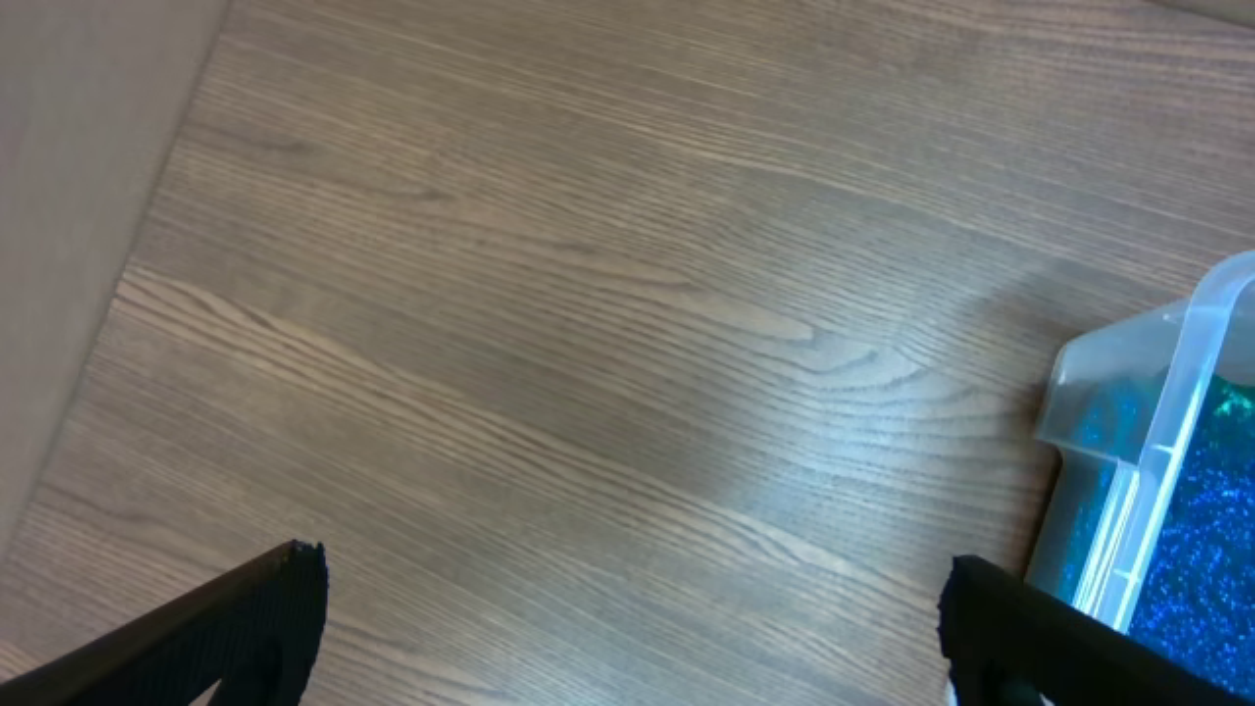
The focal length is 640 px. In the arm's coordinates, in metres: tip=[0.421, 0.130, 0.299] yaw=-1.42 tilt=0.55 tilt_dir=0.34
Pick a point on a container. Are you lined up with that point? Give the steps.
Container: at (1134, 371)
Spot straight below the gripper: (683, 452)
Error right in the picture ~ 0.206 m
Error up in the picture ~ 0.046 m
Picture right, in the arm's axes = (cos(yaw), sin(yaw)) = (cos(-1.42), sin(-1.42)) = (0.150, -0.989)
Picture up, in the arm's axes = (-sin(yaw), cos(yaw)) = (0.989, 0.150)
Move = error right * picture right + error up * picture up = 0.206 * (0.150, -0.989) + 0.046 * (0.989, 0.150) = (0.076, -0.197) m
Target = tip + move = (0.421, 0.130) + (0.076, -0.197) = (0.497, -0.067) m
Distance to move = sqrt(0.076**2 + (-0.197)**2) = 0.211 m
Lined up (within 0.02 m)? 0.211 >= 0.02, so no
